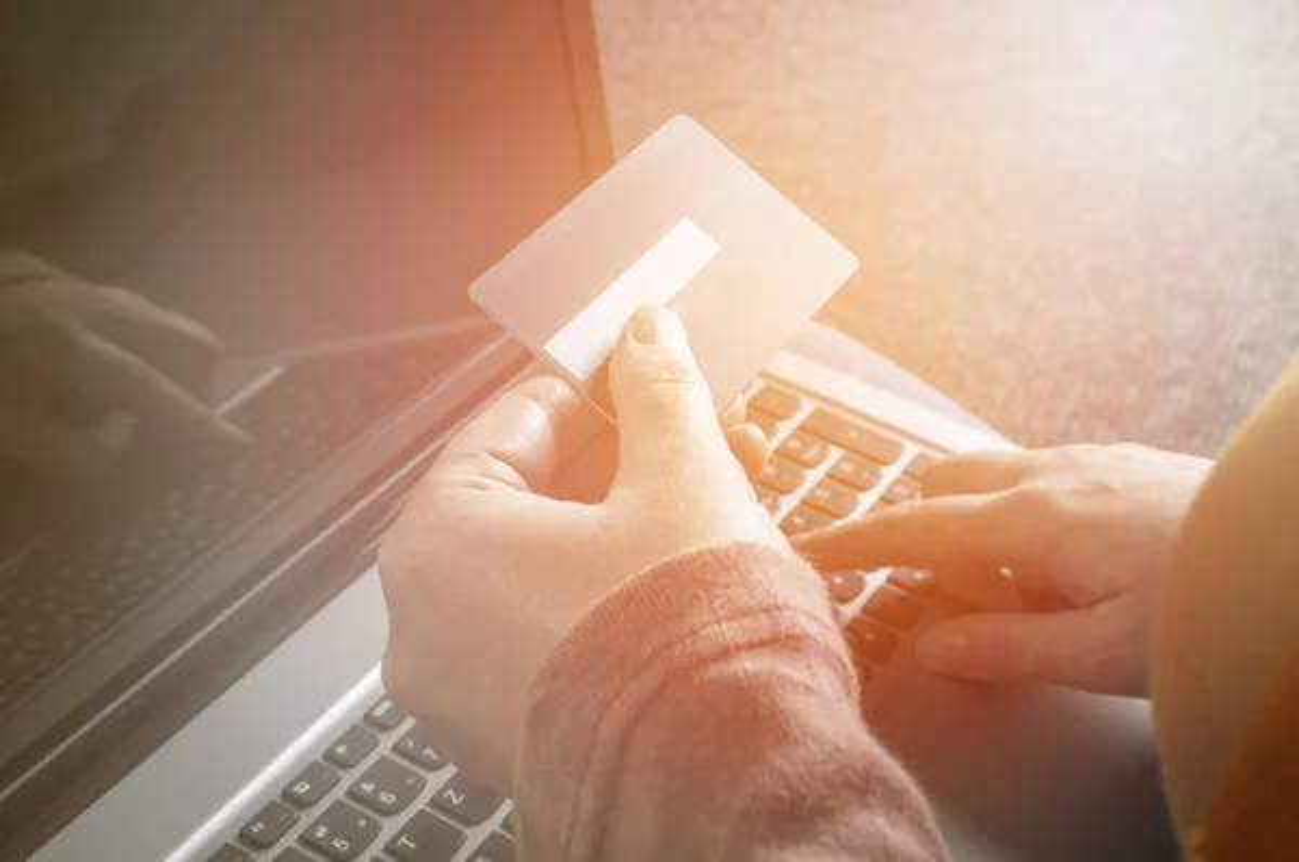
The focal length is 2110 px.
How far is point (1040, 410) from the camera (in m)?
0.653
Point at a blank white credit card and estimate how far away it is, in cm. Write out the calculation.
Pixel: (670, 260)
Endpoints: (470, 295), (838, 243)
Span in the image = √((838 − 470)² + (295 − 243)²) = 372 px
Real span ≈ 9.2 cm
Depth = focal length × real span ÷ span in the image = 2110 × 9.2 ÷ 372 = 52.2 cm
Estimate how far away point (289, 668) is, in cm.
52.7
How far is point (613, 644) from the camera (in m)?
0.427
